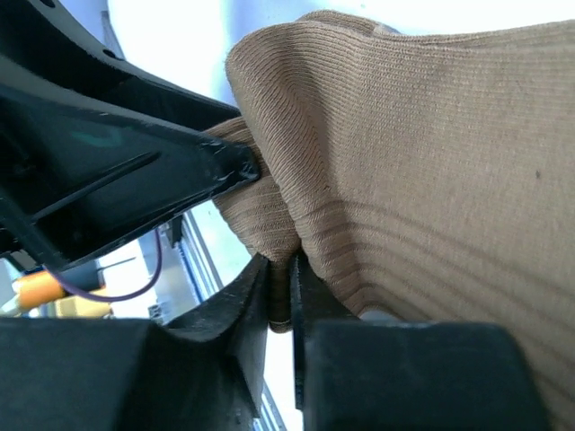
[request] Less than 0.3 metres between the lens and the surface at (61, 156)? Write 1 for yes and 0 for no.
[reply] 1
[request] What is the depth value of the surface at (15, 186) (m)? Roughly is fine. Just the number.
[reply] 0.12
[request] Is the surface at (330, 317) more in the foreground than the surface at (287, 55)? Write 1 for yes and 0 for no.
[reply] 1
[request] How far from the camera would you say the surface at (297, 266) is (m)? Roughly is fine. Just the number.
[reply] 0.12
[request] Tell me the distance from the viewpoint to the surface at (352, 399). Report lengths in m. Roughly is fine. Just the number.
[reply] 0.03
